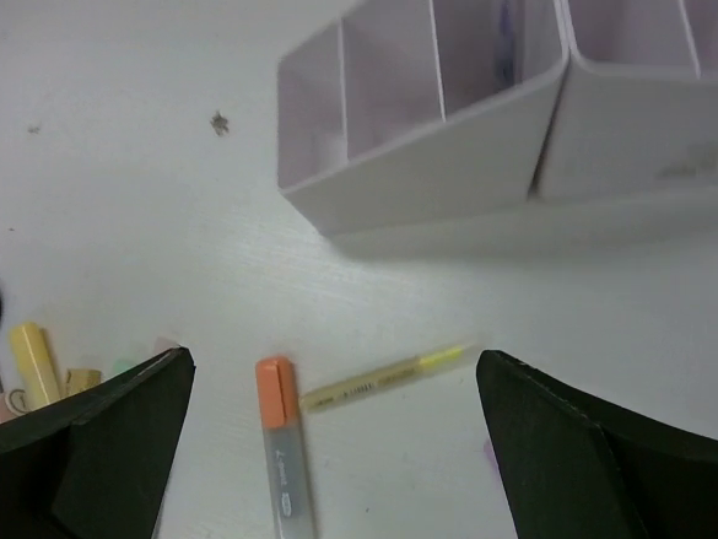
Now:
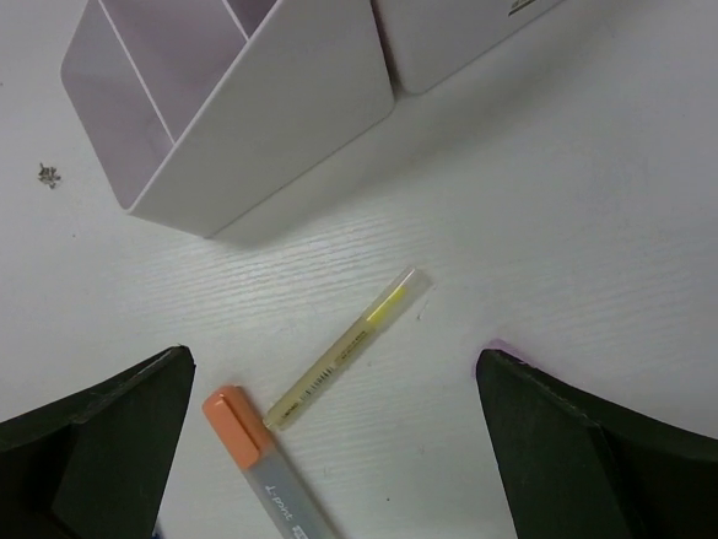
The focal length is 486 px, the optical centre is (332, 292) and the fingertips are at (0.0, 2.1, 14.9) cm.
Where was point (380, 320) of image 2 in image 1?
[430, 367]
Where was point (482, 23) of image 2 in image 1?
[627, 181]
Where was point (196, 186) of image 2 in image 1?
[344, 198]
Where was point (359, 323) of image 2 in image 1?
[411, 360]
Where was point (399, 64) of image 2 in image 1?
[545, 176]
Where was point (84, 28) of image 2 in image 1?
[314, 41]
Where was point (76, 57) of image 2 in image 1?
[297, 58]
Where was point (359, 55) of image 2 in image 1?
[520, 164]
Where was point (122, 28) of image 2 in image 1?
[347, 57]
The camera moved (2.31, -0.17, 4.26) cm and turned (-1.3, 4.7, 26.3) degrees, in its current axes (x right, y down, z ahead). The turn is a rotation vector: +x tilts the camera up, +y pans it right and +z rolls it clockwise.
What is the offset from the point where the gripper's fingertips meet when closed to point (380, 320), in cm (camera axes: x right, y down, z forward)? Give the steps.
Match in image 1: (430, 367)
Lens distortion: small
With the camera's turn undone = (430, 367) rotated by (1.3, -4.7, -26.3) degrees = (410, 314)
Parallax in x = 410 − 380 = 30 px
Pixels from centre = 410 − 332 = 78 px
Depth = (focal length × move right − pixels from centre × move ahead) / parallax = (486 × 2.31 − 78 × 4.26) / 30 = (1122.66 − 332.28) / 30 = 790.38 / 30 = 26.3 cm
Right of the camera = (x − centre x) × depth / focal length = (380 − 332) × 26.3 / 486 = 2.6 cm
Down from the camera = (y − centre y) × depth / focal length = (320 − 292) × 26.3 / 486 = 1.5 cm
From the fingertips = (right, down, depth) − fingertips = (2.6, 1.5, 26.3) − (0.0, 2.1, 14.9) = (2.6, -0.6, 11.4) cm
Would the fingertips close on that exact spot? no
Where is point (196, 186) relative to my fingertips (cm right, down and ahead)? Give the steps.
Match in image 1: (344, 198)
Lens distortion: small
With the camera's turn undone = (344, 198) rotated by (1.3, -4.7, -26.3) degrees = (260, 200)
Parallax in x = 260 − 196 = 64 px
Pixels from centre = 260 − 332 = -72 px
Depth = (focal length × move right − pixels from centre × move ahead) / parallax = (486 × 2.31 − (-72) × 4.26) / 64 = (1122.66 − (-306.72)) / 64 = 1429.38 / 64 = 22.3 cm
Right of the camera = (x − centre x) × depth / focal length = (196 − 332) × 22.3 / 486 = -6.2 cm
Down from the camera = (y − centre y) × depth / focal length = (186 − 292) × 22.3 / 486 = -4.9 cm
From the fingertips = (right, down, depth) − fingertips = (-6.2, -4.9, 22.3) − (0.0, 2.1, 14.9) = (-6.2, -7.0, 7.4) cm
Would the fingertips close on that exact spot? no
